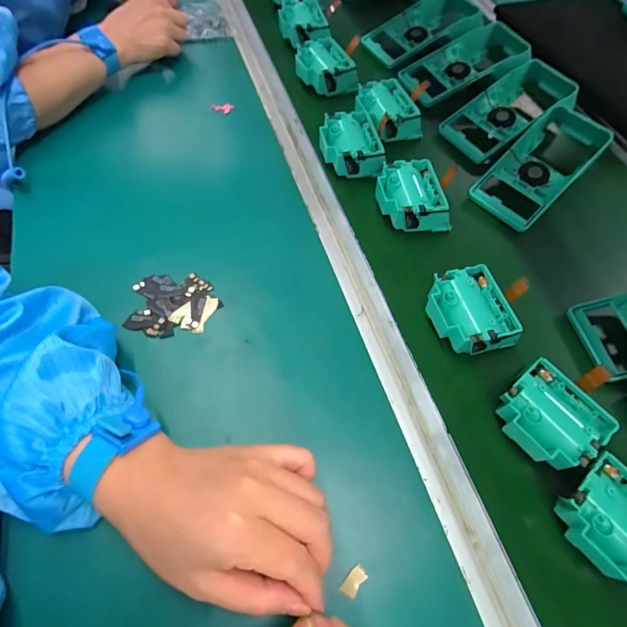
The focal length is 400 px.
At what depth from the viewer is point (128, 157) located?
51.2 cm

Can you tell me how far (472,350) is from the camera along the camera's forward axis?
1.180ft

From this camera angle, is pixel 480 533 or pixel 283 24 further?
pixel 283 24

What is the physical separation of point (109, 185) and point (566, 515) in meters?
0.572

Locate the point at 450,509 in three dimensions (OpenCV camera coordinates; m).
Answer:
(0.104, 0.149, 0.307)

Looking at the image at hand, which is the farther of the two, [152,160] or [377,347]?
[152,160]

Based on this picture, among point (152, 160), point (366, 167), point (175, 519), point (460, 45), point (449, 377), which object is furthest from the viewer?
point (460, 45)

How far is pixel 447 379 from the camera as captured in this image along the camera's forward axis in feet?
1.216

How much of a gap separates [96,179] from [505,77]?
552mm

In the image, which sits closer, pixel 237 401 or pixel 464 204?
pixel 237 401

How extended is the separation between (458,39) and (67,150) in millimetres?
565

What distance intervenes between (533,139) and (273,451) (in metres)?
0.511

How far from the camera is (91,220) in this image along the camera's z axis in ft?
1.563

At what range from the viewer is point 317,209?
0.451 metres

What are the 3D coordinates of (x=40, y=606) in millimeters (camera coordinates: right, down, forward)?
(-187, 201, 276)

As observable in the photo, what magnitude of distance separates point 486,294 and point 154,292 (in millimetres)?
310

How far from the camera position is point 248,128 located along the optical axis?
52.6 cm

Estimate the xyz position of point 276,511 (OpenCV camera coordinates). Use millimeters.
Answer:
(-21, 110, 225)

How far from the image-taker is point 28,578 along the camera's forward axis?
0.276m

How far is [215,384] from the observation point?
339mm

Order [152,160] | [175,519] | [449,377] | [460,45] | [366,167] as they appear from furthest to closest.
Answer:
[460,45] → [152,160] → [366,167] → [449,377] → [175,519]

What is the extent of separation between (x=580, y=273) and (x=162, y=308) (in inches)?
17.80

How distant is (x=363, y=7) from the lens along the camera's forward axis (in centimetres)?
73.5
